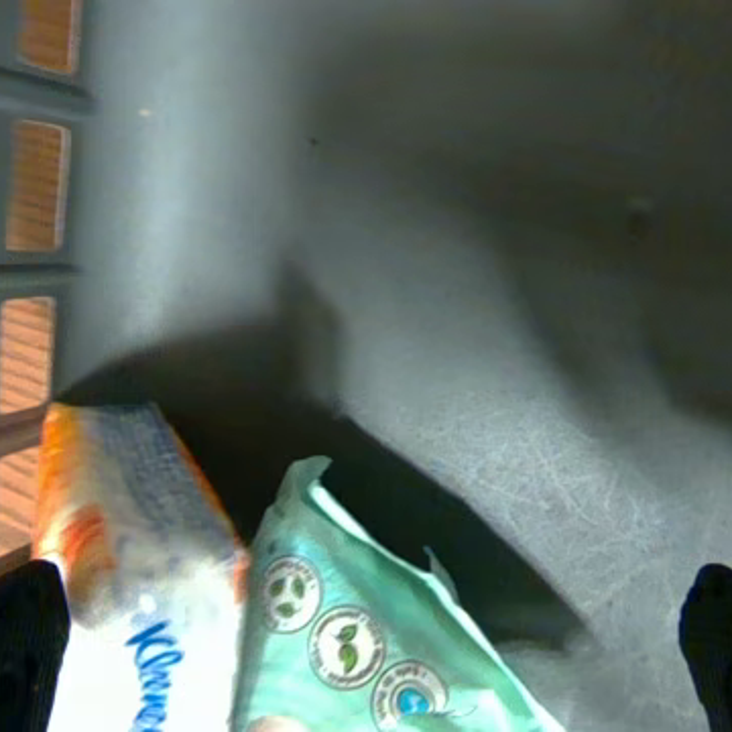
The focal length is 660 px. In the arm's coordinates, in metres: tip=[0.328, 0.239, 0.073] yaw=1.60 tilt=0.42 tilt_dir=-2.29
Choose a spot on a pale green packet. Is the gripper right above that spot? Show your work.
Pale green packet: at (371, 657)
Spot straight below the gripper: (438, 485)
Gap right in the image: about -0.006 m
Gap up in the image: about -0.025 m
Image right, in the arm's axes = (cos(yaw), sin(yaw)) = (cos(1.60), sin(1.60)) = (-0.029, 1.000)
Image up, in the arm's axes = (-sin(yaw), cos(yaw)) = (-1.000, -0.029)
Move = gap right * image right + gap up * image up = -0.006 * (-0.029, 1.000) + (-0.025) * (-1.000, -0.029) = (0.025, -0.005) m
Goal = tip + move = (0.328, 0.239) + (0.025, -0.005) = (0.353, 0.234) m
Distance to move = sqrt(0.025^2 + (-0.005)^2) = 0.025 m
Lined up (within 0.02 m)? 0.025 >= 0.02, so no
